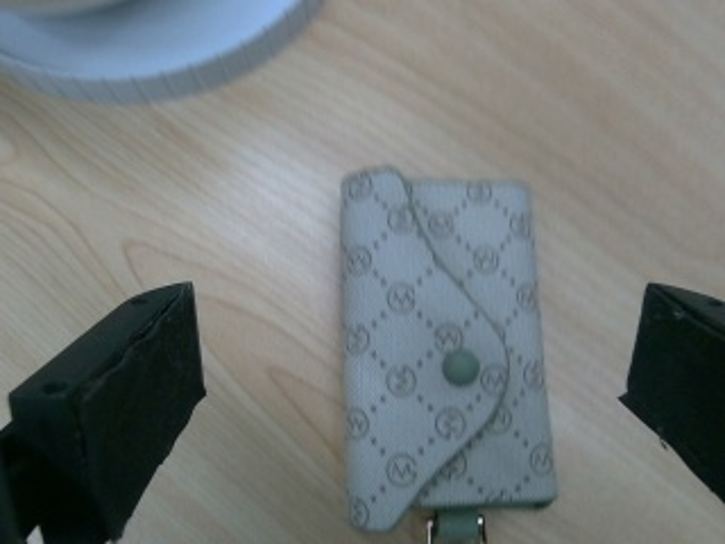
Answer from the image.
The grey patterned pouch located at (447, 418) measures 6 cm across.
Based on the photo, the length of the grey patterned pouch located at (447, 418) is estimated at 10 cm.
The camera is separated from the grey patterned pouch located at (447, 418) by 14 cm.
